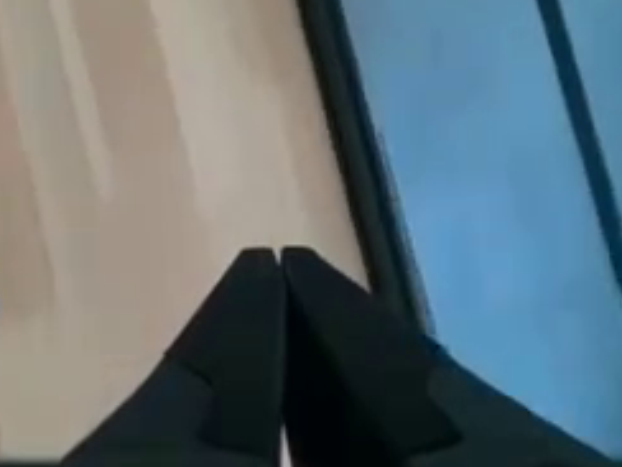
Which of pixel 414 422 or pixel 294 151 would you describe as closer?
pixel 414 422

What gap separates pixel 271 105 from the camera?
509 millimetres

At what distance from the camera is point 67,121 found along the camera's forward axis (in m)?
0.44

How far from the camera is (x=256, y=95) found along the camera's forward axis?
1.653 feet

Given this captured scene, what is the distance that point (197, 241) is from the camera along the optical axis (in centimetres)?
47.7

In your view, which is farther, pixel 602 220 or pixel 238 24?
pixel 602 220

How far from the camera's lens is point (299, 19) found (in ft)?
1.72

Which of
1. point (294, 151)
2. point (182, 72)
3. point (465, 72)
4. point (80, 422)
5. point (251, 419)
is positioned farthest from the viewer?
point (465, 72)

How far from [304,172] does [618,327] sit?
60.88 inches

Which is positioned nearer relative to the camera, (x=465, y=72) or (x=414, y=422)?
(x=414, y=422)

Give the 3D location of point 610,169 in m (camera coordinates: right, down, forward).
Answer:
(0.645, -0.145, 1.931)

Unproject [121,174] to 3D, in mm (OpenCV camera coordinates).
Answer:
(-107, -33, 454)

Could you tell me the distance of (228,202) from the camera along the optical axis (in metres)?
0.49

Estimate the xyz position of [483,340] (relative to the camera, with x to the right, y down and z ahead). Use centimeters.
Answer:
(32.0, 20.1, 168.4)

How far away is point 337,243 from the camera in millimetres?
530

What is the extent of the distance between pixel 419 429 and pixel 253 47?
18.07 inches

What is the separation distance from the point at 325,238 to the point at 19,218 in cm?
19.2

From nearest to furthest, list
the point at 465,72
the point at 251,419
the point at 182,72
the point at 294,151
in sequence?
1. the point at 251,419
2. the point at 182,72
3. the point at 294,151
4. the point at 465,72

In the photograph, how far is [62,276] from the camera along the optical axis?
0.43m

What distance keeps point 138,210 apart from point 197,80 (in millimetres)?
86

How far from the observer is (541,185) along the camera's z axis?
179.2cm

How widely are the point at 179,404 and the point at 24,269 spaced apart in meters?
0.38

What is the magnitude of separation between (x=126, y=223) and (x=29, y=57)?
105 mm
